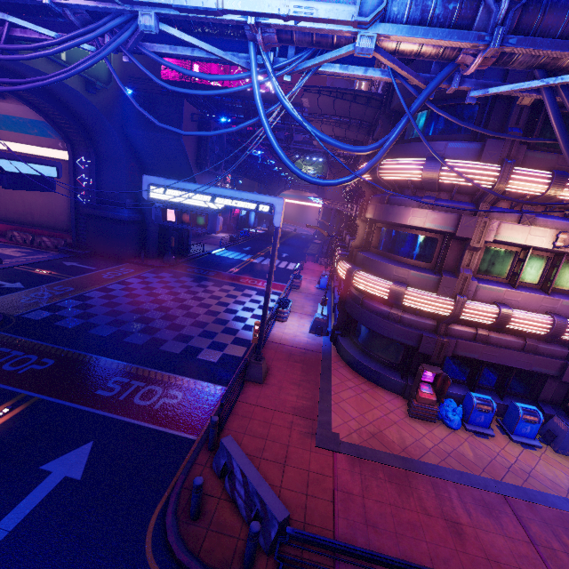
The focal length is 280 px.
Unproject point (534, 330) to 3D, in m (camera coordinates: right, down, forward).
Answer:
(9.16, 1.68, 10.41)

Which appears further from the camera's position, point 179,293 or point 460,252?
point 179,293

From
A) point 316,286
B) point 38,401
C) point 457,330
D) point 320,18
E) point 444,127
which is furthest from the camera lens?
point 316,286

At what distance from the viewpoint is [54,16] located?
301 inches

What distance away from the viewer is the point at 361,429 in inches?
391

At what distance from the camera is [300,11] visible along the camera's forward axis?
17.7ft

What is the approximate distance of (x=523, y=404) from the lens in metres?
11.0

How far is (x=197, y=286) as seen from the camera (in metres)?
22.2

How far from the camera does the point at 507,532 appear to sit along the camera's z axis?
730cm

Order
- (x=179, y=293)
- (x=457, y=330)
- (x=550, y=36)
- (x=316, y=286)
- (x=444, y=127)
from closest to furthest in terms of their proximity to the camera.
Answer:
(x=550, y=36) → (x=444, y=127) → (x=457, y=330) → (x=179, y=293) → (x=316, y=286)

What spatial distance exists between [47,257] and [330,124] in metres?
24.0

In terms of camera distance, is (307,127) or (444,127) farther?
(444,127)

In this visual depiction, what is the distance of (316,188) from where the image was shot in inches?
2790

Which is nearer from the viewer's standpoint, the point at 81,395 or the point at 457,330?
the point at 81,395

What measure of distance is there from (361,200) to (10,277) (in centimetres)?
2257

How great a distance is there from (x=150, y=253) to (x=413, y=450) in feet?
85.1

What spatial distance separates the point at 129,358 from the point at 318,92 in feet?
50.0

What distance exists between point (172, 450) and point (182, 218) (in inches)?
302

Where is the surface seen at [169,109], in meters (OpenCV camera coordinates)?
(-8.85, -13.42, 21.86)

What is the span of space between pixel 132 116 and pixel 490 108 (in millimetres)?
24002

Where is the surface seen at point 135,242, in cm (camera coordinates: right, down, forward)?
(-1377, -391, 2631)

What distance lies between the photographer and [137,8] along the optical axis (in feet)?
21.3

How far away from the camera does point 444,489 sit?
8195 mm
